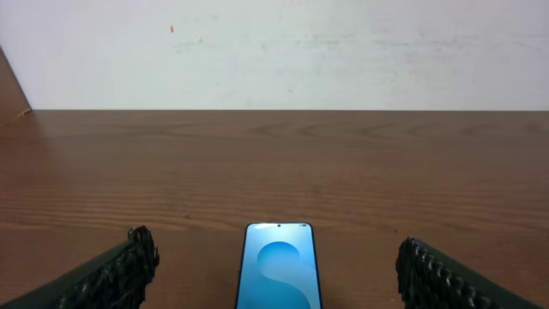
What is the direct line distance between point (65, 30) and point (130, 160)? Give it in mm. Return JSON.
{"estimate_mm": 326}
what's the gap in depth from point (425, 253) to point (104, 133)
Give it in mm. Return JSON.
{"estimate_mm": 452}
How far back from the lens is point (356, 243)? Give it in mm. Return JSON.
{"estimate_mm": 308}
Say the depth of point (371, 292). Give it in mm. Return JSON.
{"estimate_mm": 259}
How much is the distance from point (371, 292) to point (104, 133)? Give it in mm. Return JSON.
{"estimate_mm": 530}
